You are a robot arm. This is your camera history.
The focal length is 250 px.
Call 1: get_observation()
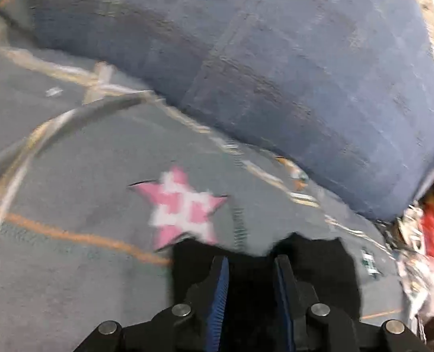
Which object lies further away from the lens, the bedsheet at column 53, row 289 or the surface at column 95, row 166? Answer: surface at column 95, row 166
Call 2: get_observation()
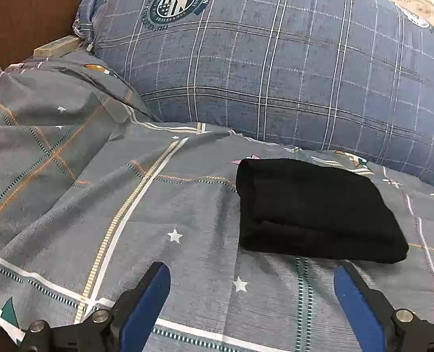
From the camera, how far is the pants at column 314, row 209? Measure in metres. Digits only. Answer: 0.243
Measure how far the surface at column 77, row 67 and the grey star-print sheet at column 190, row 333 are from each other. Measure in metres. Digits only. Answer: 0.533
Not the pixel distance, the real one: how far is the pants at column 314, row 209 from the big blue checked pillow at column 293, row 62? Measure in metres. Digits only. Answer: 0.368
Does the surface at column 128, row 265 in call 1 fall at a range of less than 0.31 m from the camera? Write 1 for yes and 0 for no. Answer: 1
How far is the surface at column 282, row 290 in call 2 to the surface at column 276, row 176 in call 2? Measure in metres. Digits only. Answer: 0.133
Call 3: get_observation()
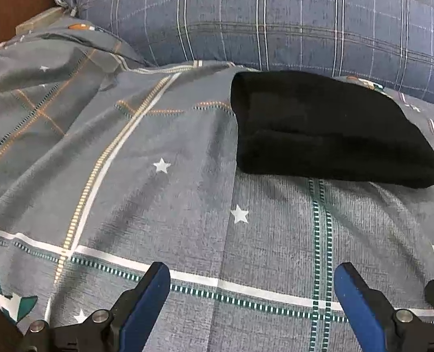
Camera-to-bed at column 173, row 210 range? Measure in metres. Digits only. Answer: 0.206
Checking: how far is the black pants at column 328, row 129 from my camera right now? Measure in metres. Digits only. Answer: 0.180
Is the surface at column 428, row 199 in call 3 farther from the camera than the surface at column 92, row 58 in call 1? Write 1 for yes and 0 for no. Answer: 0
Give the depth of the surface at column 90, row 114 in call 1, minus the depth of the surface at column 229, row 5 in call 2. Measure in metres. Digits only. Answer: -0.236
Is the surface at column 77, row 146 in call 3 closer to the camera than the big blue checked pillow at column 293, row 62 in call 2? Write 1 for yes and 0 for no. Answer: 1
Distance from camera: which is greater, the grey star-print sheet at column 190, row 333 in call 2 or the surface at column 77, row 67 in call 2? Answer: surface at column 77, row 67 in call 2
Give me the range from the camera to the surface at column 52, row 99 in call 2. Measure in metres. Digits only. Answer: 0.337
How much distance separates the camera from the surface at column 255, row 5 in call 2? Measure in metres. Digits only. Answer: 0.445
